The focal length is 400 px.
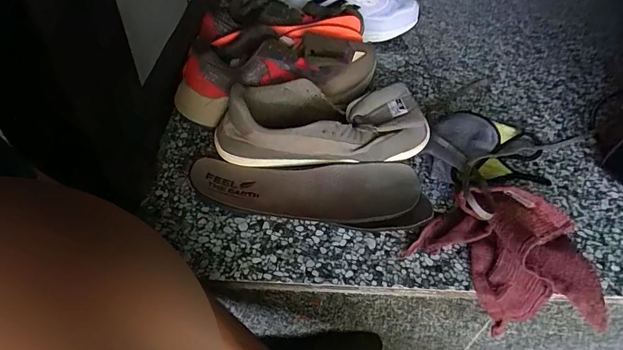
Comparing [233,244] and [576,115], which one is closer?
[233,244]

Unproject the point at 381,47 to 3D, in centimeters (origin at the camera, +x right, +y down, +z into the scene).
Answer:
(13.4, -24.6, 76.8)

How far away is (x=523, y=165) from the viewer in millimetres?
559

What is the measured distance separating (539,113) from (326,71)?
369mm

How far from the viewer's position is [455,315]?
45.7 cm

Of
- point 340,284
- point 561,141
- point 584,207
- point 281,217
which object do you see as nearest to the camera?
point 340,284

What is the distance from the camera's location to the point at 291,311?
45.2 centimetres

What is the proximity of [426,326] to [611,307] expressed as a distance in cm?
19.9

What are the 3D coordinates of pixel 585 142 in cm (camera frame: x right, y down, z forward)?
(41.6, -4.9, 60.6)

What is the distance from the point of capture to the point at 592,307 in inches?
16.13

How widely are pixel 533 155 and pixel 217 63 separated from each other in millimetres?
456

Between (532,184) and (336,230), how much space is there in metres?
0.281

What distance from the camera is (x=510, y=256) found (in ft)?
1.372

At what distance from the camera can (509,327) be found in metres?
0.476

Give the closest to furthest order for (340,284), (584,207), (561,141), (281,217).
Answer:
(340,284)
(281,217)
(584,207)
(561,141)

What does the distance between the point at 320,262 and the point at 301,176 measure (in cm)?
12.2

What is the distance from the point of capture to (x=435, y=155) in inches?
21.01

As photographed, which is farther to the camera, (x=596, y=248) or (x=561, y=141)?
(x=561, y=141)

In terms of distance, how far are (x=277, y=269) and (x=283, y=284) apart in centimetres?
1.7

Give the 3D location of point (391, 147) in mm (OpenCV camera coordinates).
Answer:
(104, -36, 517)

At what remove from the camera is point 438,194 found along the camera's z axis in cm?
51.8

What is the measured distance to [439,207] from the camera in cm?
50.3

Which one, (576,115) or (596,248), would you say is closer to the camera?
(596,248)
